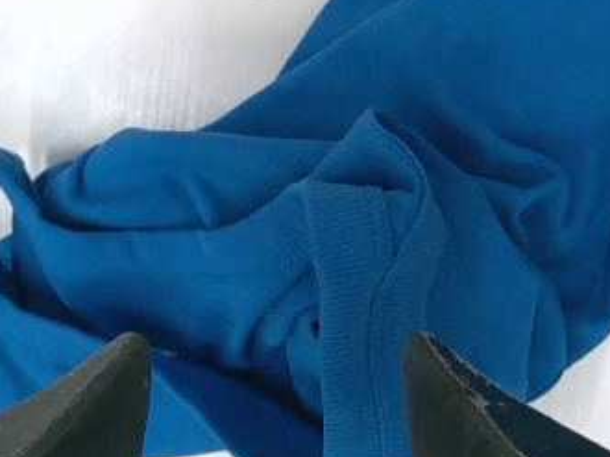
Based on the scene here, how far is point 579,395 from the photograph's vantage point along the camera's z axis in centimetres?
28.3

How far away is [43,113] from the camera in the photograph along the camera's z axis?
0.343 m

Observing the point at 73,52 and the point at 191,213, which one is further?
the point at 73,52

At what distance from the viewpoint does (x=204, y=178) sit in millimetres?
279

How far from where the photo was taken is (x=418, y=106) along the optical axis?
256 millimetres

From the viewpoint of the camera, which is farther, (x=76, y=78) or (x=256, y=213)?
(x=76, y=78)

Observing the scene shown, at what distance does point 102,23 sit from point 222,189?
0.111 meters

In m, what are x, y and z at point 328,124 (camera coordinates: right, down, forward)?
(0.009, -0.039, 0.274)

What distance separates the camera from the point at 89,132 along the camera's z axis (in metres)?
0.337

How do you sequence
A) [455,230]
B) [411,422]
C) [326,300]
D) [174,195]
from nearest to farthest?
[411,422] < [326,300] < [455,230] < [174,195]

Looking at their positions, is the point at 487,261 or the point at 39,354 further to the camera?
the point at 39,354

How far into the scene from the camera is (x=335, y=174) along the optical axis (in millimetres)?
244

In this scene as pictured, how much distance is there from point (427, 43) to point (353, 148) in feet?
0.157

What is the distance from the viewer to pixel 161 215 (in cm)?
29.1

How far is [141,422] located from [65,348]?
16.9 cm

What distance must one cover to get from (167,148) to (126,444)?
0.556ft

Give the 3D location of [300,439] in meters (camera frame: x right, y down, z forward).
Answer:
(-0.002, 0.082, 0.279)

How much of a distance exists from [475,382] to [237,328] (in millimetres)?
177

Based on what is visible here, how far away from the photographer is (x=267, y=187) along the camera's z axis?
0.267 m

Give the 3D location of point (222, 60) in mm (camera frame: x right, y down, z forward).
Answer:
(-36, -72, 313)

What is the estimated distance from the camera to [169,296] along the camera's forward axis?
0.971ft

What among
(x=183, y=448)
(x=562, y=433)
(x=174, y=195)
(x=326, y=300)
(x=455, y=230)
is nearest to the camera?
(x=562, y=433)

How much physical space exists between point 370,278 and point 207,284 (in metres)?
0.095
